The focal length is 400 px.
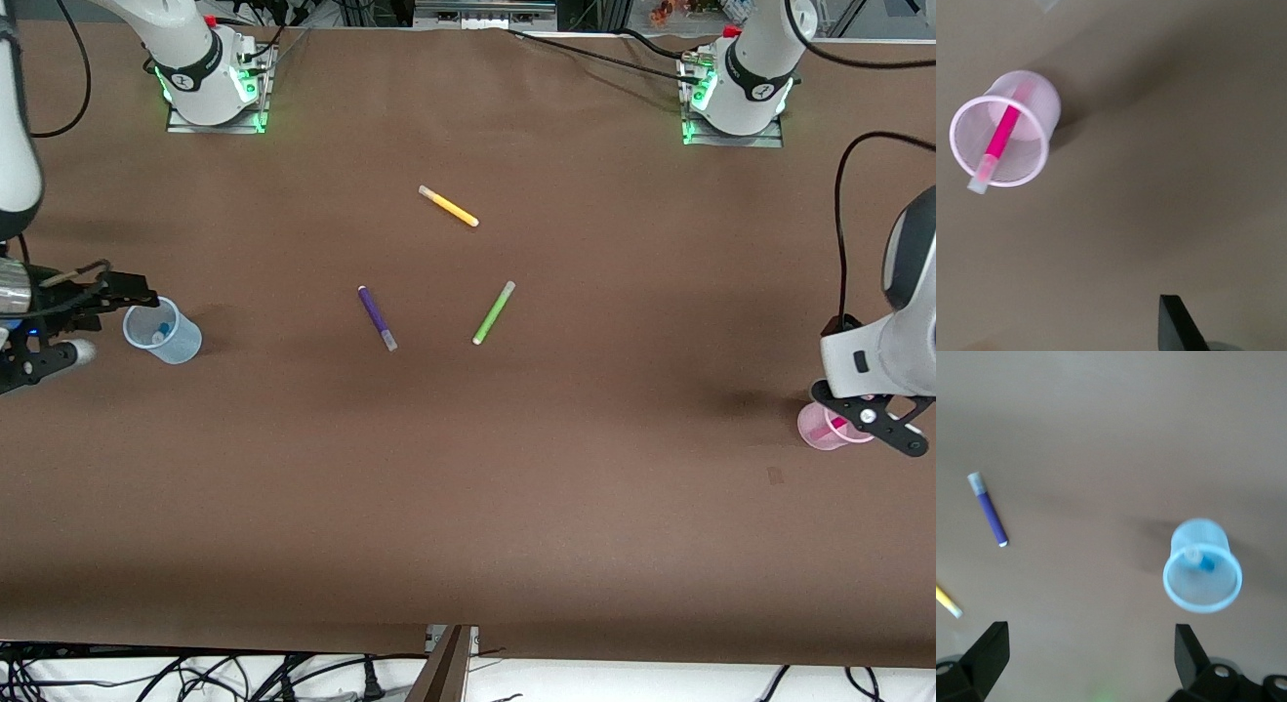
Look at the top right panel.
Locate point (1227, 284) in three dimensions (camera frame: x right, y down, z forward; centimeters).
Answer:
(14.7, 13.9, 53.6)

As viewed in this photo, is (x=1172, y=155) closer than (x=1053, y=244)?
Yes

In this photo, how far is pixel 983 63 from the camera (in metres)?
0.393

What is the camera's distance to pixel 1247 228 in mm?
487

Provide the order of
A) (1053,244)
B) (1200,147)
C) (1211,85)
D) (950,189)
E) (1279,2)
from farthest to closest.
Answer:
(1053,244), (950,189), (1200,147), (1211,85), (1279,2)

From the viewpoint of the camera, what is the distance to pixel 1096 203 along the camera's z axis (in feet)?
1.579

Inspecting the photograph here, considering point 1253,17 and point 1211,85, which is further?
point 1211,85

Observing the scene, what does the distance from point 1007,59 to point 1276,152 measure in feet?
0.965

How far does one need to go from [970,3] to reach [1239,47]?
258 millimetres

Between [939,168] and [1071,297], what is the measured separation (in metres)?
0.257

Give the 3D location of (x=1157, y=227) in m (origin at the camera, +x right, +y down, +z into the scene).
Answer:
(0.054, 0.062, 0.494)

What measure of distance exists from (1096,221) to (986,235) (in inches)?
5.91

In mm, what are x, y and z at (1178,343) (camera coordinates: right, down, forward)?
(20, 52, 128)

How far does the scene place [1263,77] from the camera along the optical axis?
0.390 m

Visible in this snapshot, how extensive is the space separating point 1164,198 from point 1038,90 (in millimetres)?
198

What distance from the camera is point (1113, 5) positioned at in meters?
0.358

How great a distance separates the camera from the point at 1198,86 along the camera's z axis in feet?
1.306

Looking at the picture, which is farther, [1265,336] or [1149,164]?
[1265,336]

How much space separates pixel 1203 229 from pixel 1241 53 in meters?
0.211

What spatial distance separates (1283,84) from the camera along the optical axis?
1.290ft

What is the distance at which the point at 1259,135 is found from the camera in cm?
42.3

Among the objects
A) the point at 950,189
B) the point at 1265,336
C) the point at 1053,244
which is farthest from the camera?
the point at 1265,336

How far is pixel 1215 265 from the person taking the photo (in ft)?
1.708
